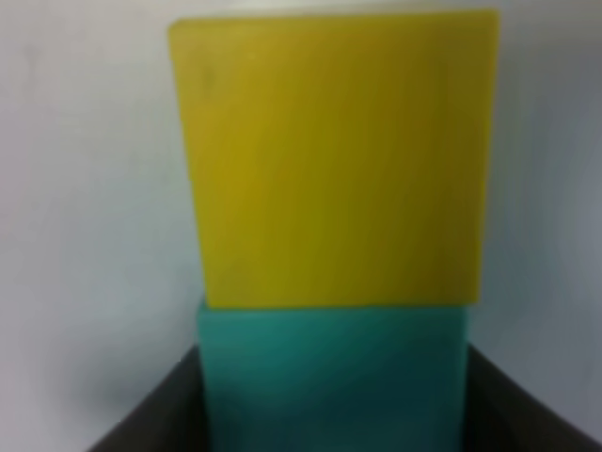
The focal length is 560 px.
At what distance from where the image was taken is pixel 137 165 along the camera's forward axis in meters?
0.118

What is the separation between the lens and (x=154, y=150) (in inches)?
4.60

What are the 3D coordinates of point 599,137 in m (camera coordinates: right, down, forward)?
(0.061, -0.019, 0.116)

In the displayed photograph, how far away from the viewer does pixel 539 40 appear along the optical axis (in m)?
0.109

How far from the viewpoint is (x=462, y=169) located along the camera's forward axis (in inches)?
3.19

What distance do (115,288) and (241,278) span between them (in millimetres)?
52

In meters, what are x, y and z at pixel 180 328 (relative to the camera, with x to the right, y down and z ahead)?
(-0.028, 0.023, 0.133)

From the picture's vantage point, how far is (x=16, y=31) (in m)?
0.108

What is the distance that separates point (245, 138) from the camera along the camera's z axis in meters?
0.080

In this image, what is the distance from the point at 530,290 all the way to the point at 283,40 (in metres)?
0.087

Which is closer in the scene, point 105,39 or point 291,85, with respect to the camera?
point 291,85

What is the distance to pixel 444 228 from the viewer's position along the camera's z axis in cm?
8.4

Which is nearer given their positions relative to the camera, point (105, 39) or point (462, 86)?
point (462, 86)

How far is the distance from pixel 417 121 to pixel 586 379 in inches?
3.79

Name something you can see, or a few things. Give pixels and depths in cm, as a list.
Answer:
- teal cube (334, 378): 9.4 cm

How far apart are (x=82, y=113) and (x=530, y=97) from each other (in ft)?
0.292

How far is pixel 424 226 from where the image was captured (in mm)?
84

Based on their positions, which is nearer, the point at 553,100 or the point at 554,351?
the point at 553,100
